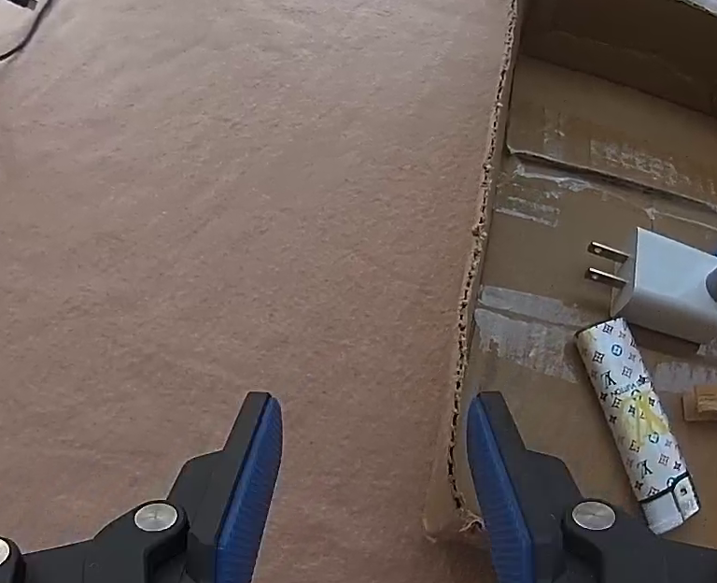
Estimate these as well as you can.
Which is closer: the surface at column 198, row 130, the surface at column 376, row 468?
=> surface at column 376, row 468
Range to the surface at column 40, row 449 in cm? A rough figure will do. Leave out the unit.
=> 19
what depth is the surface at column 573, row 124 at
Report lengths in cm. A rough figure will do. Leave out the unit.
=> 26
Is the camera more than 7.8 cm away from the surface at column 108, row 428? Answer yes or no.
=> Yes.
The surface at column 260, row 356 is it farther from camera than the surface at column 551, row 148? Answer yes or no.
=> No.
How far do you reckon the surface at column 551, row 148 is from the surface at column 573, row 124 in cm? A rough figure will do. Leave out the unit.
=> 2
